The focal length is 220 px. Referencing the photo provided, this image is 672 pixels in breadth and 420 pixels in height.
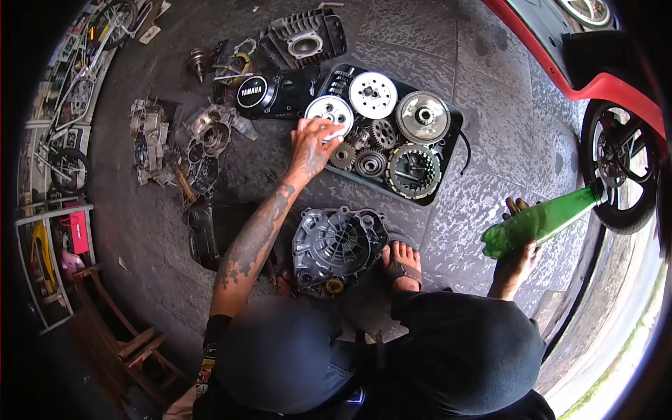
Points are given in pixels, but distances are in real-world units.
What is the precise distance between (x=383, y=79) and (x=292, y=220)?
0.413 m

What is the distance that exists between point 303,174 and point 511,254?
36.5cm

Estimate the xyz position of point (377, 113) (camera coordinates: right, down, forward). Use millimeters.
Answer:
(68, -208, 437)

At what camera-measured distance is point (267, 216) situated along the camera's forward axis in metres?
0.337

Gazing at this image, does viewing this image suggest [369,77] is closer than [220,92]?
Yes

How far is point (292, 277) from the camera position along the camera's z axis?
0.542 meters

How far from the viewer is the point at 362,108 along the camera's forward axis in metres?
0.429

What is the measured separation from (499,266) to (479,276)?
0.951 ft

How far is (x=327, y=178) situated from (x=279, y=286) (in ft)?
1.045

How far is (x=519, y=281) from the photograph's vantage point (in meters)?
0.236

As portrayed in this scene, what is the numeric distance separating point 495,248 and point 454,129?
1.041 feet

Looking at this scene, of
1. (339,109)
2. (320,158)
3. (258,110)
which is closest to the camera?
(320,158)

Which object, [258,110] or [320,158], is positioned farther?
[258,110]

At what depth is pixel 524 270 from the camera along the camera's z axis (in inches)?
8.81

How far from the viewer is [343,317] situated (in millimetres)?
571

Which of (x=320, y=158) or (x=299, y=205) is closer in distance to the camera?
(x=320, y=158)

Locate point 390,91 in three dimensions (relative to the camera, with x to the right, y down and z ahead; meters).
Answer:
(0.099, -0.264, 0.425)

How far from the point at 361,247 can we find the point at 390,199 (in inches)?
5.36

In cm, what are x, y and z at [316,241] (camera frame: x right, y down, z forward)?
(-7.6, 8.1, 53.2)

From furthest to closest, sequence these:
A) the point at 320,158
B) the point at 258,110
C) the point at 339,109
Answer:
the point at 258,110 → the point at 339,109 → the point at 320,158

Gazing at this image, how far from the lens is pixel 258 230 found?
32.3cm

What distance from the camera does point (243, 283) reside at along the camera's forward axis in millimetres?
295

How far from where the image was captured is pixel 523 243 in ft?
0.722
